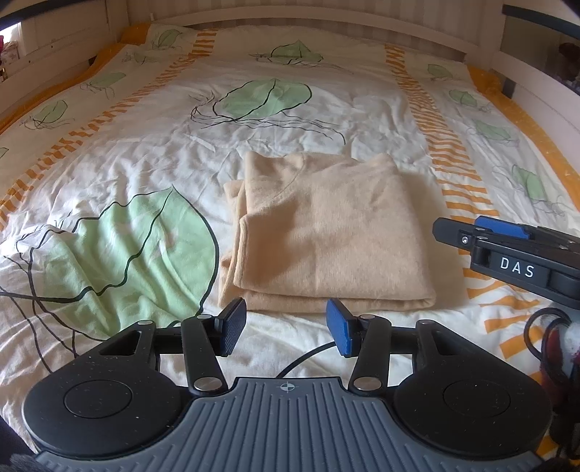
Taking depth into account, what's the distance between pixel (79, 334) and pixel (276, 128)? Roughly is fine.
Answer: Around 45 centimetres
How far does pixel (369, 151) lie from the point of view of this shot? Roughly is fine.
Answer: Around 42 centimetres
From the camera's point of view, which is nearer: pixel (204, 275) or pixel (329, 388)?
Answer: Pixel (329, 388)
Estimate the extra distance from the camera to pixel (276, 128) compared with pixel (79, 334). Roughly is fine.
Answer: Around 32 centimetres
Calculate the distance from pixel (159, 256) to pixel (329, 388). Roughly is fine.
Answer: Around 25 centimetres
